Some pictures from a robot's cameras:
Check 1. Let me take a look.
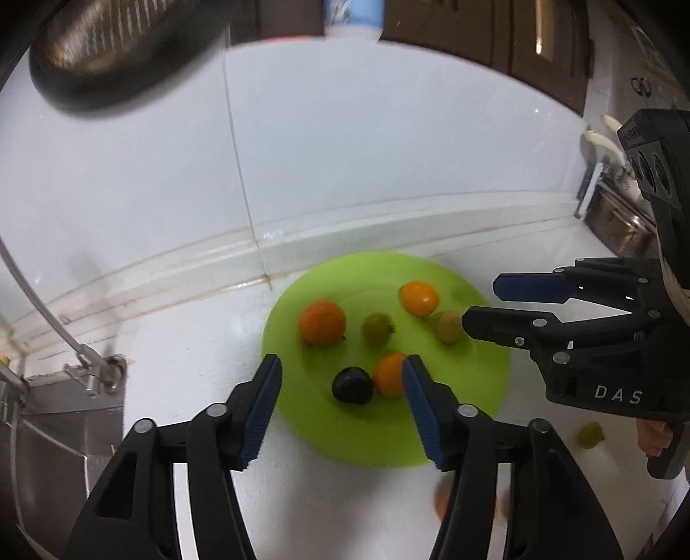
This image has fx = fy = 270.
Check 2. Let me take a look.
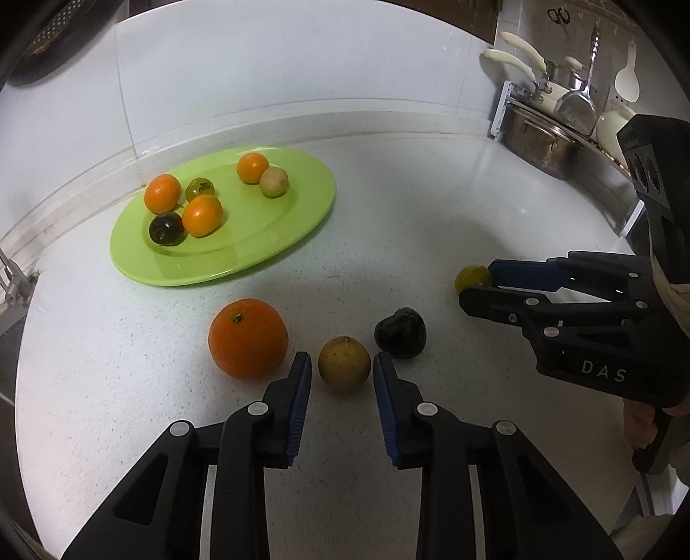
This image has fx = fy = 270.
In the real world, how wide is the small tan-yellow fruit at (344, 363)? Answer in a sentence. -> The small tan-yellow fruit at (344, 363) has a width of 2.5 centimeters.
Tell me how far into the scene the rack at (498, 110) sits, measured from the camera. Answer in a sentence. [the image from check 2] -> Judging by eye, the rack at (498, 110) is 42.4 centimeters from the camera.
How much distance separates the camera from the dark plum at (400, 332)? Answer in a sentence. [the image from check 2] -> Seen from the camera, the dark plum at (400, 332) lies at a depth of 12.8 centimeters.
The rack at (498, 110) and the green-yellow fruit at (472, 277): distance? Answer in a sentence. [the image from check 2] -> In the real scene, the rack at (498, 110) and the green-yellow fruit at (472, 277) are separated by 56.2 centimeters, point to point.
